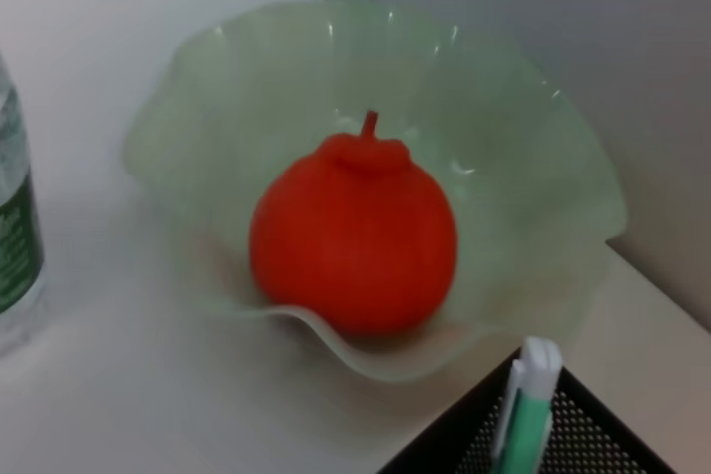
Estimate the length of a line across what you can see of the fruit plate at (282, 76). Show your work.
True size ≈ 20.8 cm
Edge pixels: (152, 97), (602, 273)
Size in the image = √((602 - 152)² + (273 - 97)²) = 483 px
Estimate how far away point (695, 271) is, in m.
0.40
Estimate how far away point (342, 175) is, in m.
0.33
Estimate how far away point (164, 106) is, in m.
0.35
